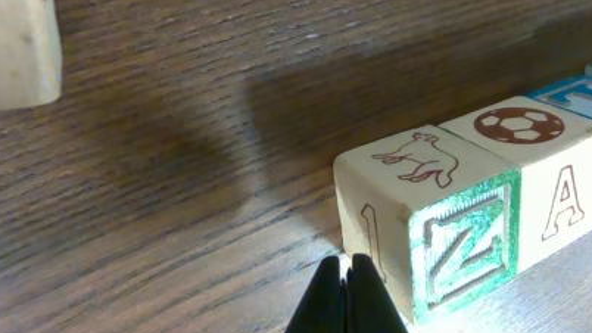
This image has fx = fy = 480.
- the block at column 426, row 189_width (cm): 4.4
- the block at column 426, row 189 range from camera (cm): 9.7
